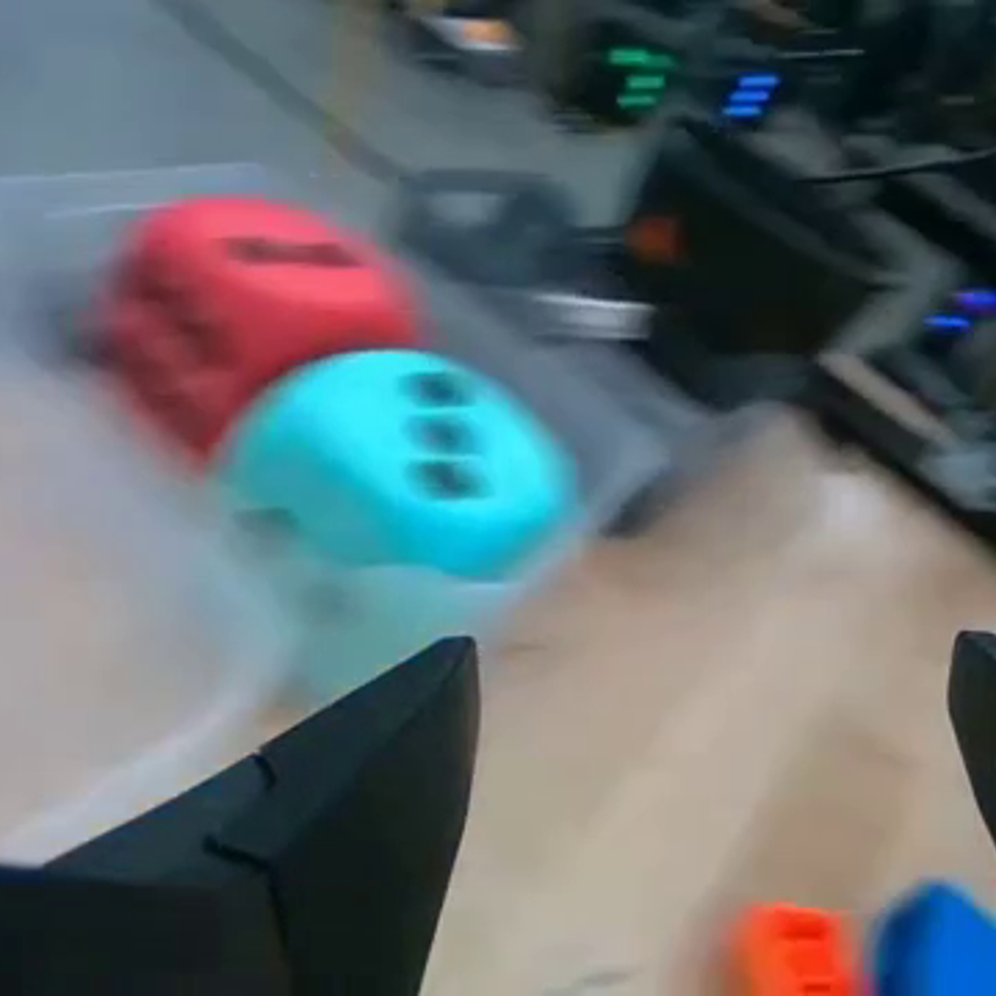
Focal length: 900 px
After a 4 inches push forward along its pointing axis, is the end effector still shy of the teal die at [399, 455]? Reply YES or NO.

YES

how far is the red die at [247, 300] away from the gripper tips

Approximately 22.6 centimetres.

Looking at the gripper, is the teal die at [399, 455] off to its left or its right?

Easy: left.

